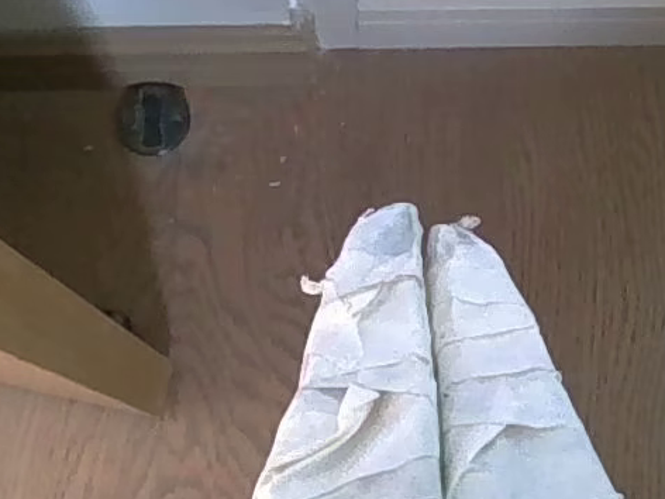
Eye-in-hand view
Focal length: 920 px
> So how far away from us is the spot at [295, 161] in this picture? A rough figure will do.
~75 centimetres.
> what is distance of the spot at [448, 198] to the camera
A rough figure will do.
~74 centimetres.
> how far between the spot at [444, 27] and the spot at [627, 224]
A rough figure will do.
~22 centimetres.
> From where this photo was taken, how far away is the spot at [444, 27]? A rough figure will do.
~75 centimetres.
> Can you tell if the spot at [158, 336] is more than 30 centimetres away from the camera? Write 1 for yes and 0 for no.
1
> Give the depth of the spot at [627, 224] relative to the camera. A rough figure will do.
~72 centimetres.
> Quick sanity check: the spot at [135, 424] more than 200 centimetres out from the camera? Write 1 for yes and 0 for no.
0
